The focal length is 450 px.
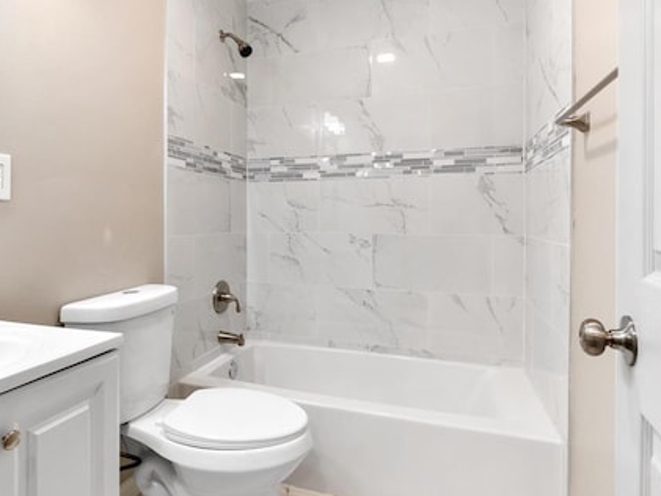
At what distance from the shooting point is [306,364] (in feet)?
8.18

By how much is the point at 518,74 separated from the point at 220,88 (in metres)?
1.45

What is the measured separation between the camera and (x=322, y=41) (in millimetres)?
2399

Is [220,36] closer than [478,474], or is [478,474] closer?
[478,474]

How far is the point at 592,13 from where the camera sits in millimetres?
1246

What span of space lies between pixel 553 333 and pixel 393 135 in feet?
3.89

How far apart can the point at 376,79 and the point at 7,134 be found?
5.74 feet

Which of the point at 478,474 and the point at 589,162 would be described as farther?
the point at 478,474

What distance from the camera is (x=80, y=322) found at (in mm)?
1296

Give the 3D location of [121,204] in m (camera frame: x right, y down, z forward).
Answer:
(-0.77, -0.16, 1.57)

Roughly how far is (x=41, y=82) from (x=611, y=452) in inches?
71.1

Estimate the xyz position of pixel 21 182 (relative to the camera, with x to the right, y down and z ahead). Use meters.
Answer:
(-0.88, -0.18, 1.18)

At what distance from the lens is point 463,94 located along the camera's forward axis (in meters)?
2.24

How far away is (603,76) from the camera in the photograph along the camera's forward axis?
1.17m

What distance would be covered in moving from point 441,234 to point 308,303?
31.5 inches

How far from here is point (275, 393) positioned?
6.23ft

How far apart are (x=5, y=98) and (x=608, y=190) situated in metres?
1.58

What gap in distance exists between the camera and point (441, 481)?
68.0 inches

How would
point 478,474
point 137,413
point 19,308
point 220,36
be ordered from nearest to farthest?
point 19,308
point 137,413
point 478,474
point 220,36

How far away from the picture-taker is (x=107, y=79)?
148 cm

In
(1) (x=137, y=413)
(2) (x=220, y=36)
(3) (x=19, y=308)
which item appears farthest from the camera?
(2) (x=220, y=36)

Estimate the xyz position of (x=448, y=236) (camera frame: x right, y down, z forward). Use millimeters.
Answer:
(572, -66, 2306)

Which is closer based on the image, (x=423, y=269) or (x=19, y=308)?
(x=19, y=308)
